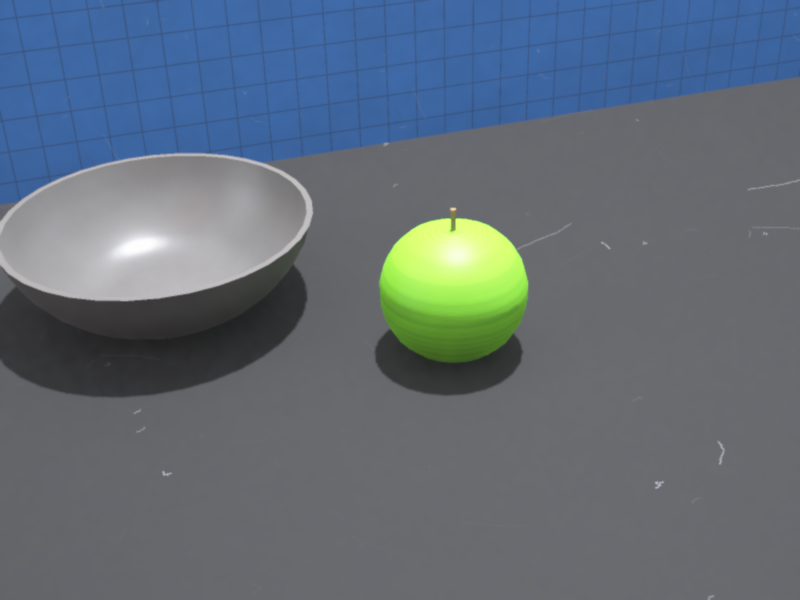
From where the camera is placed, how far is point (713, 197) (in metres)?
0.655

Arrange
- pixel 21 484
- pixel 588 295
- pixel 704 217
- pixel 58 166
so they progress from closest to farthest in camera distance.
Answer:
pixel 21 484
pixel 588 295
pixel 704 217
pixel 58 166

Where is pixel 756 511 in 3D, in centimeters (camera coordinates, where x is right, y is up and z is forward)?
(13.5, -8.0, 43.2)

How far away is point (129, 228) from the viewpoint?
1.993 ft

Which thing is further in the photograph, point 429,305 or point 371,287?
point 371,287

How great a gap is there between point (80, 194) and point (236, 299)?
0.458 ft

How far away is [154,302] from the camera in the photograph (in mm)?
489

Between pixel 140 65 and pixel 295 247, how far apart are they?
1.319 feet

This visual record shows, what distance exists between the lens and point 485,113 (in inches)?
38.71

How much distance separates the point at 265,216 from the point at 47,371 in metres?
0.140

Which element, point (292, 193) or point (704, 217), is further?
point (704, 217)

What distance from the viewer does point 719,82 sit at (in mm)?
1045

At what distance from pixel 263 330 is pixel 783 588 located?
264 millimetres

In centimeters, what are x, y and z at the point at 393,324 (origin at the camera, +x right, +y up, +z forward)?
(-0.3, -1.1, 50.4)

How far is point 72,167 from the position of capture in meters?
0.890

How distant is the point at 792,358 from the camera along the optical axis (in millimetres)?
516

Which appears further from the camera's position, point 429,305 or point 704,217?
point 704,217

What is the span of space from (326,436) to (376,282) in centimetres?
12.6

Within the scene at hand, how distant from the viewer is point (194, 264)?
0.597 m

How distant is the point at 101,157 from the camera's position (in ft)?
2.933

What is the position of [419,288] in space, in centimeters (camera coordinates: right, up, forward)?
(0.8, 0.5, 48.7)

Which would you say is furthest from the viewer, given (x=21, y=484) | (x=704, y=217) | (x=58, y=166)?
(x=58, y=166)

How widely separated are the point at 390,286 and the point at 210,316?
0.083m
